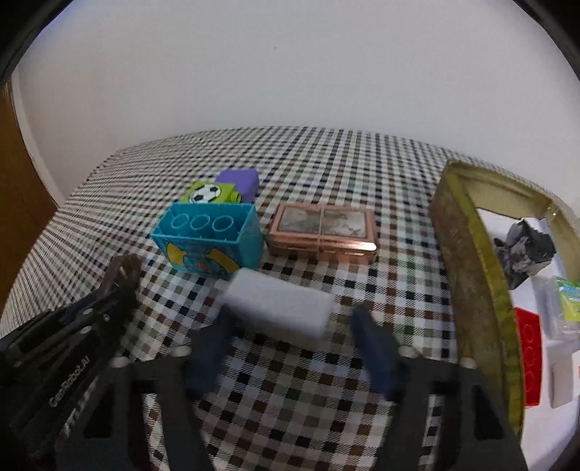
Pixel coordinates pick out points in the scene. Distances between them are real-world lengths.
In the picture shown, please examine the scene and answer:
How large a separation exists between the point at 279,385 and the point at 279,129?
1.079 feet

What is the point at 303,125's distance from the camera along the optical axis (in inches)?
13.06

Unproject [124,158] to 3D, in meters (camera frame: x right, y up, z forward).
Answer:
(-0.341, 0.182, 0.345)

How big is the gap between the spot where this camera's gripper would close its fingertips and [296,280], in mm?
22

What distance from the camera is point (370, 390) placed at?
0.097 meters

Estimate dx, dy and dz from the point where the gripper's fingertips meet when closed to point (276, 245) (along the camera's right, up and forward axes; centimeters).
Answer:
(-1.1, 3.7, 2.7)

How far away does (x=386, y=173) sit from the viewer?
0.219 m

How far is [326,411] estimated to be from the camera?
0.093 metres

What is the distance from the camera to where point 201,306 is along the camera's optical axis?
0.450ft

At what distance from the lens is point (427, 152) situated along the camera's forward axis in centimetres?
25.4

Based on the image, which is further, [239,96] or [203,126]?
[203,126]

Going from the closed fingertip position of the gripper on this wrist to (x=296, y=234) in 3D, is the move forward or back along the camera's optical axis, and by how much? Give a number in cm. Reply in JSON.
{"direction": "forward", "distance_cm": 2.4}

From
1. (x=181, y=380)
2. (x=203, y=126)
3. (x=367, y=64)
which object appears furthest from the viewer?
(x=203, y=126)

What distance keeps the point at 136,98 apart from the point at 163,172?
30.0 cm

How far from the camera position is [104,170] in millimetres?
329

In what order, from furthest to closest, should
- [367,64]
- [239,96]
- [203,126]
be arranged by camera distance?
[203,126] → [239,96] → [367,64]

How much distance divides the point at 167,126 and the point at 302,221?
432 mm

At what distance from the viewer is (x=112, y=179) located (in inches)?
11.25

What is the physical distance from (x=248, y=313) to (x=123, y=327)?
0.108m

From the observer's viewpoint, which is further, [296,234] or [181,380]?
[296,234]

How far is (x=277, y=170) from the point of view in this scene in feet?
0.758

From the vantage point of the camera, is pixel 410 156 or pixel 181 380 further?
pixel 410 156

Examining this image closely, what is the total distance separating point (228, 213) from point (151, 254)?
0.293 feet

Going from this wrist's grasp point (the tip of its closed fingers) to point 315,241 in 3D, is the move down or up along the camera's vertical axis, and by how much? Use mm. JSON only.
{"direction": "up", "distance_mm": 40}

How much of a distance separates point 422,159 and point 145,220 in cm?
33.5

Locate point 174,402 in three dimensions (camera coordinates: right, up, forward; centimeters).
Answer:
(-3.7, -5.0, 5.3)

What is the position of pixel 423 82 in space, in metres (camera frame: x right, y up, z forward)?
(0.190, 0.233, 0.213)
